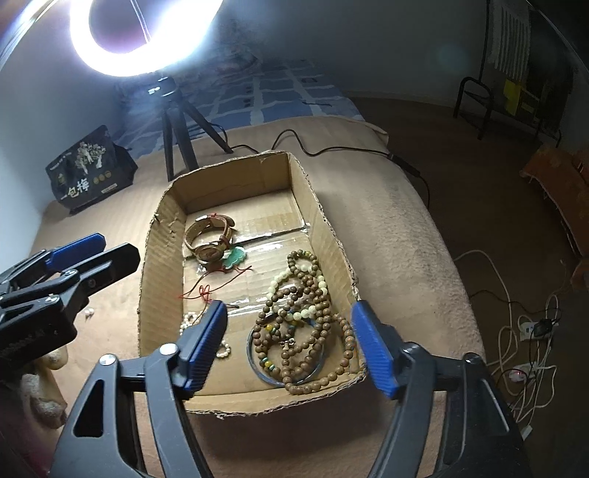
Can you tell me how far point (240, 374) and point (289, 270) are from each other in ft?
0.378

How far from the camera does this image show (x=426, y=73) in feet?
3.532

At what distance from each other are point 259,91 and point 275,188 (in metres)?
0.583

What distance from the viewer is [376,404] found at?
15.4 cm

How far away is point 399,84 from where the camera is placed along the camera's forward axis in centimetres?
120.4

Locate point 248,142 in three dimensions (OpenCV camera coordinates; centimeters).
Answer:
(-8.1, -20.1, 40.8)

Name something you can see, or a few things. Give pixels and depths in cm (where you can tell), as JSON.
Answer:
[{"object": "brown-strapped watch", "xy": [210, 239]}, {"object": "green pendant", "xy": [236, 257], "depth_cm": 24.9}, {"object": "cream bead strand", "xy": [295, 291]}, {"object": "shallow cardboard box", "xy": [331, 239], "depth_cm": 18.9}, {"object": "power strip", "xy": [530, 324]}]

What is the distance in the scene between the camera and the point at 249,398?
0.153 m

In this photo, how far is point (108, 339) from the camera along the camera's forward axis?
20.4 cm

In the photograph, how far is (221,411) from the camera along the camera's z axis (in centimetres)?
11.1

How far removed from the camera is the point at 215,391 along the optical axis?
0.168 meters

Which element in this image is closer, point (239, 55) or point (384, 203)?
point (384, 203)

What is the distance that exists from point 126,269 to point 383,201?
299 millimetres

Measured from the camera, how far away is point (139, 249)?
0.928 feet

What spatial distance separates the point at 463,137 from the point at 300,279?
1.485m

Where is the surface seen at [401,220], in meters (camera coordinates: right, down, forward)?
(0.145, -0.032, 0.268)

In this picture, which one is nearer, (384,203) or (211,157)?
(384,203)

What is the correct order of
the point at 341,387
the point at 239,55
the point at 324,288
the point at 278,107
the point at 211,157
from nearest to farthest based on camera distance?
the point at 341,387 < the point at 324,288 < the point at 211,157 < the point at 278,107 < the point at 239,55
